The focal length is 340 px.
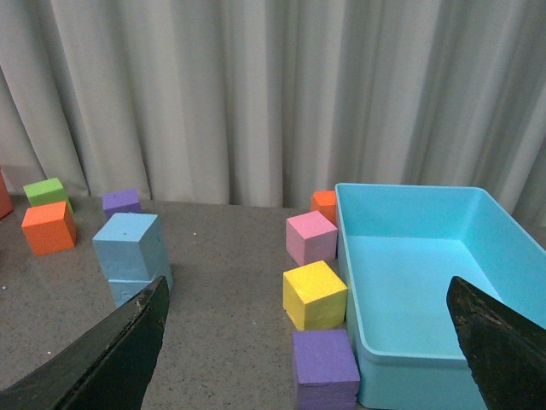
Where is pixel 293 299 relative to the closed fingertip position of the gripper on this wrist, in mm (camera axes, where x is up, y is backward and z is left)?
(-88, -317, -17)

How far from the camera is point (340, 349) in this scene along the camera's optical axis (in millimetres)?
337

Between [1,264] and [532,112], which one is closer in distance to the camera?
[1,264]

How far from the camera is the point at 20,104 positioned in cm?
61.8

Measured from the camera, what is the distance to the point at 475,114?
59.6cm

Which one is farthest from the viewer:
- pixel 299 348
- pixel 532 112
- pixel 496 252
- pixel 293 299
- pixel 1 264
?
pixel 532 112

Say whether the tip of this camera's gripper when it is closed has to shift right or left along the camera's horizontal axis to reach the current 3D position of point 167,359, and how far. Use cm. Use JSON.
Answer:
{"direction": "left", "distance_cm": 13.2}

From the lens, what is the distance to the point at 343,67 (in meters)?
0.573

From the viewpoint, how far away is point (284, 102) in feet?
2.077

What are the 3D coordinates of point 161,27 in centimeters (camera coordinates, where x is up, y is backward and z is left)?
(29.4, -54.6, 18.1)

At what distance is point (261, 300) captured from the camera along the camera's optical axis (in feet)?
1.557

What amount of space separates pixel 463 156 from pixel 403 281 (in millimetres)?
299

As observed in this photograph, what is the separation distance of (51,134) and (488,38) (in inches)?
31.44

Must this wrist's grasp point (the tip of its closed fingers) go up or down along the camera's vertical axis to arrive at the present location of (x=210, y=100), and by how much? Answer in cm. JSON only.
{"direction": "up", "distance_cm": 21.7}

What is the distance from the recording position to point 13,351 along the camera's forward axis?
0.406m

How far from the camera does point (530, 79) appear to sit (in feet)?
1.903

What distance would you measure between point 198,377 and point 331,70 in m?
0.502

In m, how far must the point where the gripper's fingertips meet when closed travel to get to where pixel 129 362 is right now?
0.049

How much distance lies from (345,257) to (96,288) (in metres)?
0.362

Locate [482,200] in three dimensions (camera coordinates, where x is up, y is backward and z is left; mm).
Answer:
(14, -537, -333)

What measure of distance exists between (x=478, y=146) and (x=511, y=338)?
2.148 ft

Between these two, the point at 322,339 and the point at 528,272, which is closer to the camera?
the point at 322,339

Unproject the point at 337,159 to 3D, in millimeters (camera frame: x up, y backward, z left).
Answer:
(97, -663, -125)

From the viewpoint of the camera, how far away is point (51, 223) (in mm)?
545

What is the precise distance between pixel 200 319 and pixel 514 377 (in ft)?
1.360

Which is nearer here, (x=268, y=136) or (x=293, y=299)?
(x=293, y=299)

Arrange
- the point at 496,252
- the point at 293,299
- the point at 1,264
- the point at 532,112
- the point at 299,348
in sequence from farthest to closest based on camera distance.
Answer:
the point at 532,112, the point at 1,264, the point at 496,252, the point at 293,299, the point at 299,348
